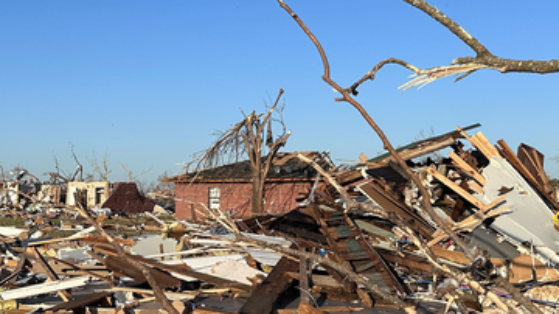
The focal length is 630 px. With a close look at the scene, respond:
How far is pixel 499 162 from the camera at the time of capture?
9.83 meters

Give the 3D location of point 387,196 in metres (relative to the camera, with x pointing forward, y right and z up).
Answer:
(9.84, 1.69, -0.63)

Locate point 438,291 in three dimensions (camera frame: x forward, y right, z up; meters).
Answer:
(7.05, 1.79, -1.52)

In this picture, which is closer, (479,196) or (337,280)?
(337,280)

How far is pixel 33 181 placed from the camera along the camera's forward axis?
33.7 m

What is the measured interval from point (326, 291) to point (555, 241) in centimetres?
377

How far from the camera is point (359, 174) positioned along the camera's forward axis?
37.3ft

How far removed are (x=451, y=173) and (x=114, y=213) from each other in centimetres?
1977

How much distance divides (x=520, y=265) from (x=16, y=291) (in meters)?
6.72

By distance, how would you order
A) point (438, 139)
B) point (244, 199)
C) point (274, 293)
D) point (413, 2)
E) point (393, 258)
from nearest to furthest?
point (413, 2)
point (274, 293)
point (393, 258)
point (438, 139)
point (244, 199)

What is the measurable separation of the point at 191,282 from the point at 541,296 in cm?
437

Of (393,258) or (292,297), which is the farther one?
(393,258)

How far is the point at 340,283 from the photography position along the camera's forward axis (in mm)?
7420

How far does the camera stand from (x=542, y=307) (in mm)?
7491

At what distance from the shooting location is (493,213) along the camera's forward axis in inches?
374

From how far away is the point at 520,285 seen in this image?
8.09 metres

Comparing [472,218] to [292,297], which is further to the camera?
[472,218]

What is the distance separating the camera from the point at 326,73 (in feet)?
8.08

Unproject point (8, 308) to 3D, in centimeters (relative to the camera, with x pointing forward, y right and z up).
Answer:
(698, -307, -172)

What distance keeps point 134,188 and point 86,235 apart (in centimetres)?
2075

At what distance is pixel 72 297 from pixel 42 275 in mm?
1657

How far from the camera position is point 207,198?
26.9 metres

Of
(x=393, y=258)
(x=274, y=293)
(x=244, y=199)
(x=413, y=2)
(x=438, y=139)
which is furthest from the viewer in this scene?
(x=244, y=199)
